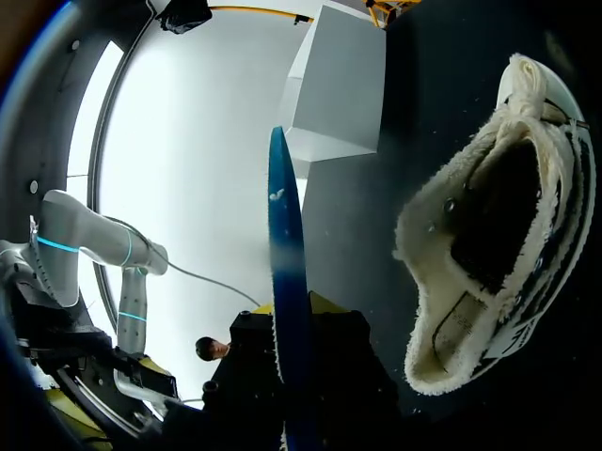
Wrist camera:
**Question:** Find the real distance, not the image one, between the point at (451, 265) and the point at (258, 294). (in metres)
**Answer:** 1.670 metres.

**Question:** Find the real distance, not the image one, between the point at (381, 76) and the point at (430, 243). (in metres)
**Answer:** 0.323 metres.

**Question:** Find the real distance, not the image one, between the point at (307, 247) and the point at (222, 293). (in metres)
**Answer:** 1.113 metres.

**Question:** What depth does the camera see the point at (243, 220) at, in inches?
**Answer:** 54.9 inches.

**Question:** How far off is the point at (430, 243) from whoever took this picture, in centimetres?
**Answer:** 9.6 centimetres.

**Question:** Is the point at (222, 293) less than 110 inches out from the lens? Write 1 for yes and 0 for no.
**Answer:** 1

